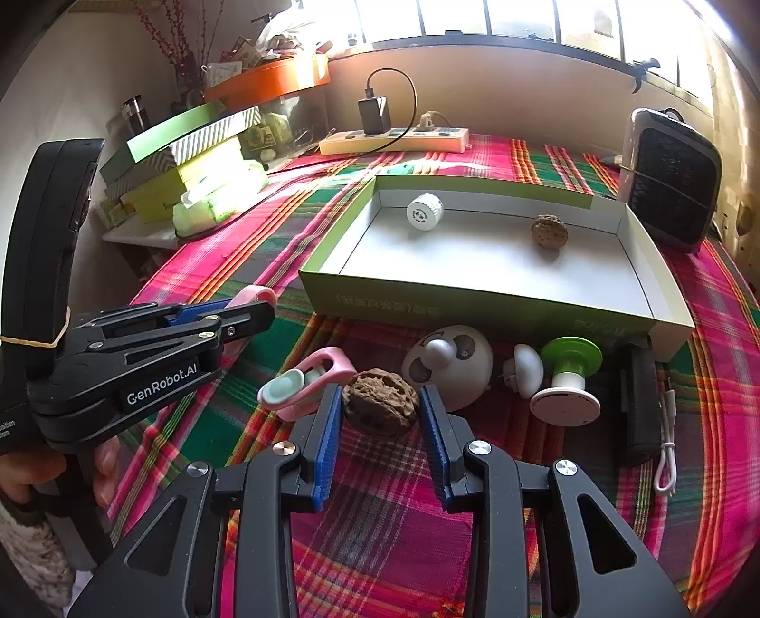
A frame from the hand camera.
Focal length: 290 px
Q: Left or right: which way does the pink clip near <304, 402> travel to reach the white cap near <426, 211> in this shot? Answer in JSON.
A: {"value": "right"}
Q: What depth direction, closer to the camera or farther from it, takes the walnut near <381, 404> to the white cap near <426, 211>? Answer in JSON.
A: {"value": "farther"}
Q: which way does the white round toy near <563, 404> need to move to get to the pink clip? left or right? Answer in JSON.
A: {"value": "left"}
